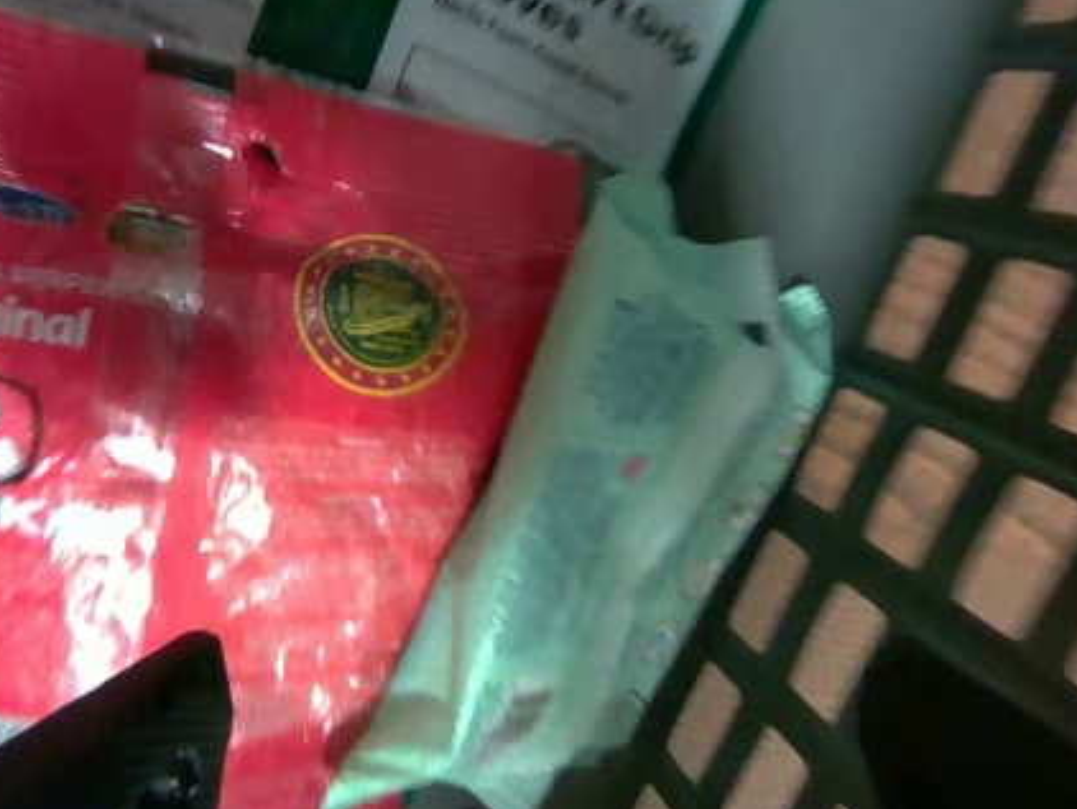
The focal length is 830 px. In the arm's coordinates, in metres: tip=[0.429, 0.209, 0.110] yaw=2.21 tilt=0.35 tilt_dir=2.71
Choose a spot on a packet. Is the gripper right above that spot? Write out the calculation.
Packet: pixel (218, 284)
Spot straight below the gripper: (441, 496)
Error right in the picture ≈ -0.033 m
Error up in the picture ≈ 0.037 m
Picture right, in the arm's axes = (cos(yaw), sin(yaw)) = (cos(2.21), sin(2.21)) = (-0.597, 0.803)
Picture up, in the arm's axes = (-sin(yaw), cos(yaw)) = (-0.803, -0.597)
Move = error right · picture right + error up · picture up = -0.033 · (-0.597, 0.803) + 0.037 · (-0.803, -0.597) = (-0.010, -0.049) m
Goal = tip + move = (0.429, 0.209) + (-0.010, -0.049) = (0.419, 0.160) m
Length of the move = √((-0.010)² + (-0.049)²) = 0.050 m
Lined up (within 0.02 m)? 0.050 ≥ 0.02, so no
